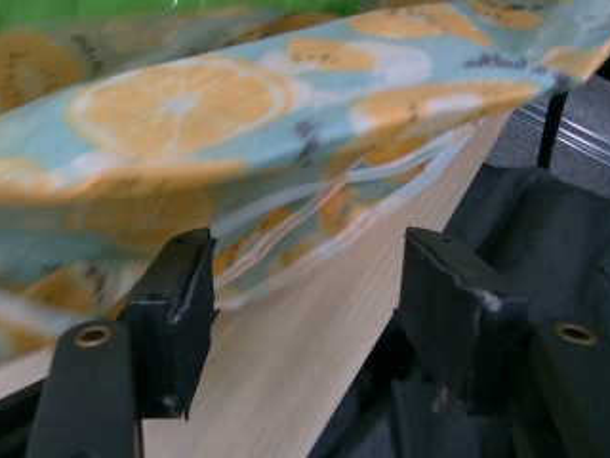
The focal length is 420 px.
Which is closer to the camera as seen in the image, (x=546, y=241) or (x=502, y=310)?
(x=502, y=310)

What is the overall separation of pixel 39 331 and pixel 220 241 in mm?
68

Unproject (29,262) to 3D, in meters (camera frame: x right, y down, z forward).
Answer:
(-0.092, 0.011, 0.131)

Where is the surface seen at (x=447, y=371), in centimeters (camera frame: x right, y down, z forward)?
(2.8, 2.8, 8.3)

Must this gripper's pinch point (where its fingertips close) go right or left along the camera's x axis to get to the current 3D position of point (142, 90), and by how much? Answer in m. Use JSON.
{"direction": "left", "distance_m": 0.043}

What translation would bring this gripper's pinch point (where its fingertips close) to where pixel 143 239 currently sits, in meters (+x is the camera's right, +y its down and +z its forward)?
(-0.053, -0.004, 0.015)

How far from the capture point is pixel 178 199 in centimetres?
13.0

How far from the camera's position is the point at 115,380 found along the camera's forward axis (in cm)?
5.6

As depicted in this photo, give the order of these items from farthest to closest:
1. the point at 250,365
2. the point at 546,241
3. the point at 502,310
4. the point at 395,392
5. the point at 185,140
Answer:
the point at 546,241, the point at 395,392, the point at 250,365, the point at 185,140, the point at 502,310

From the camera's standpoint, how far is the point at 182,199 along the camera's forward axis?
13.1 centimetres

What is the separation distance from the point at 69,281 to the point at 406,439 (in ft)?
0.521

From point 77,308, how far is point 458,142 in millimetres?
193

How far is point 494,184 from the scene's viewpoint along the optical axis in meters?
0.278

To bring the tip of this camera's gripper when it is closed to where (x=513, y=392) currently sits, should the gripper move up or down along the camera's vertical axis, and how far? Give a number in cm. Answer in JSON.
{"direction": "down", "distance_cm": 2.0}

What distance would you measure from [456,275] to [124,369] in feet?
0.198

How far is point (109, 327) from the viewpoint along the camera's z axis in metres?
0.067

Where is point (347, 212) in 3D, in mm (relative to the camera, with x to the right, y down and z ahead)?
(19, -7, 189)

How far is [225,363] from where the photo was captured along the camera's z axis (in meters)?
0.157

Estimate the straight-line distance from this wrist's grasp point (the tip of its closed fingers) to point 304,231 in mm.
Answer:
67

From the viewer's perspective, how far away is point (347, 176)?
0.193m

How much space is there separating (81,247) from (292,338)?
0.086 metres

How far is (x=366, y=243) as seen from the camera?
189mm

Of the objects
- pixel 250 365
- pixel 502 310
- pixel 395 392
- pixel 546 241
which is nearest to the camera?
pixel 502 310

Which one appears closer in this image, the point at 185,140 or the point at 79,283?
the point at 185,140

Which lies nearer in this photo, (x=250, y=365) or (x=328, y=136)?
(x=328, y=136)

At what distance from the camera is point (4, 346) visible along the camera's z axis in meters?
0.129
